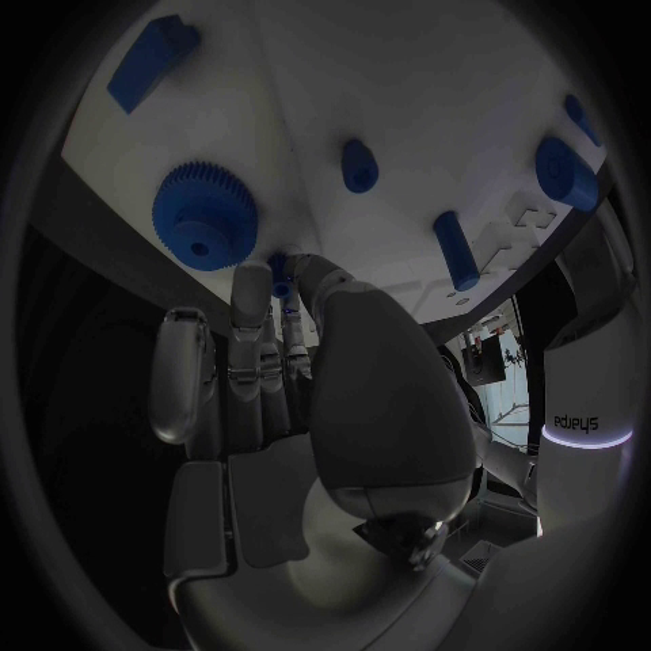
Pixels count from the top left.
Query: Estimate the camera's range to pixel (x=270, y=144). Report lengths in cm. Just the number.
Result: 6.4
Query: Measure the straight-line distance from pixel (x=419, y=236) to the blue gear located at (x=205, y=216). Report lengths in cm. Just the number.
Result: 12.4
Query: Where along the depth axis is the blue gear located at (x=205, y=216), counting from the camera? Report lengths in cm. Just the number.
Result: 6.9
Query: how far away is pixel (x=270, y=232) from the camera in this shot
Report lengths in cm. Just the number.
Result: 11.0
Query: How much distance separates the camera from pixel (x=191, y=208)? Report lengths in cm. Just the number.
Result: 6.6
